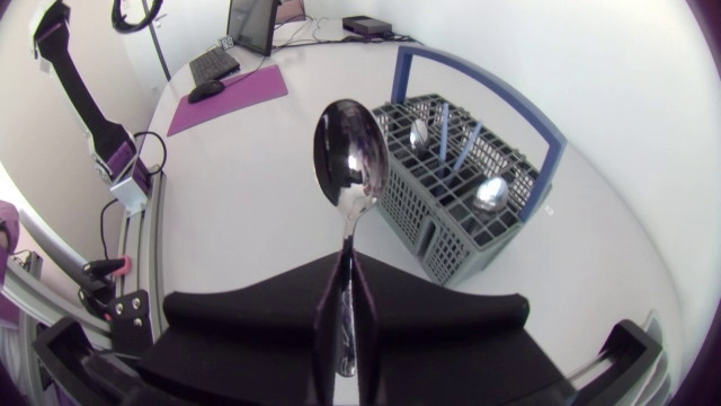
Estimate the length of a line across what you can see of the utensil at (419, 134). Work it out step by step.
Physical size: about 3.7 cm
Edges: (419, 118), (419, 155)
Apparent size = 155 - 118 = 37 px
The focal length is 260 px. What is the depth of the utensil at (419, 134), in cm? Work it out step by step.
Depth = focal length * physical size / apparent size = 260 * 3.7 / 37 = 26.0 cm
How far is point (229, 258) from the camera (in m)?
0.32
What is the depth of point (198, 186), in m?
0.42
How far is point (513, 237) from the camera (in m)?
0.20
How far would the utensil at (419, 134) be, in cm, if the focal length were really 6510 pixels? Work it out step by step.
Depth = focal length * physical size / apparent size = 6510 * 3.7 / 37 = 651.0 cm
